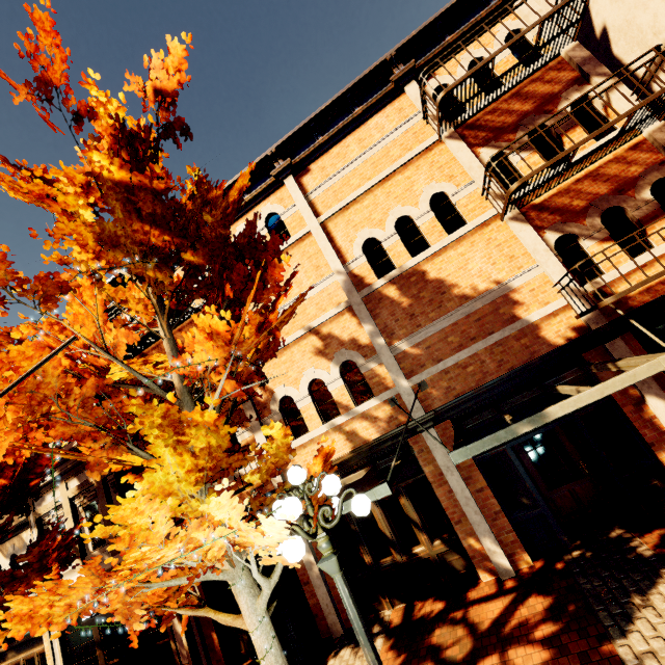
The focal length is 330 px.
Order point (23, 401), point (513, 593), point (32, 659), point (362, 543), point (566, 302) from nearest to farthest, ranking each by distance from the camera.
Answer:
1. point (23, 401)
2. point (513, 593)
3. point (566, 302)
4. point (362, 543)
5. point (32, 659)

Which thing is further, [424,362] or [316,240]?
[316,240]

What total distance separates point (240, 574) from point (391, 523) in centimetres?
437

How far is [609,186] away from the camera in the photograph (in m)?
6.96

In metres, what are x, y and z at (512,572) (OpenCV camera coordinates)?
(3.54, 4.70, 6.52)

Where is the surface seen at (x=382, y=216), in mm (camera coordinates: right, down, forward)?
(1308, -3008, 8633)

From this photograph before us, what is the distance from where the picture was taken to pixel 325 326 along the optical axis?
8.78 metres

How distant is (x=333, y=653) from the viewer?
22.8 feet

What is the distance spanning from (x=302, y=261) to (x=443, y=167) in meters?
4.27

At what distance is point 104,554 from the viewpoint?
10.2 m

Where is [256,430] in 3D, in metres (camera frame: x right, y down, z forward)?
(-2.05, 2.63, 8.91)

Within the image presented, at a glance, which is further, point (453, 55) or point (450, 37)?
point (450, 37)

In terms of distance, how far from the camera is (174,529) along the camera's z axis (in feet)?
11.8

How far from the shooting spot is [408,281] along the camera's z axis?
817 centimetres

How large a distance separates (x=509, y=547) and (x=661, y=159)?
27.6 ft

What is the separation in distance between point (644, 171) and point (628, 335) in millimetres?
3366

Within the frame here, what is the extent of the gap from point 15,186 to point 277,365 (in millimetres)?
6244

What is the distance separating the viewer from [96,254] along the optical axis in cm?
479

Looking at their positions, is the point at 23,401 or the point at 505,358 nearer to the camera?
the point at 23,401

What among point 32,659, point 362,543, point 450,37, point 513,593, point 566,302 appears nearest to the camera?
point 513,593

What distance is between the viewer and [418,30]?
28.0 ft

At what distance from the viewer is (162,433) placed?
3.93 meters

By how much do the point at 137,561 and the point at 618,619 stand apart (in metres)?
6.11
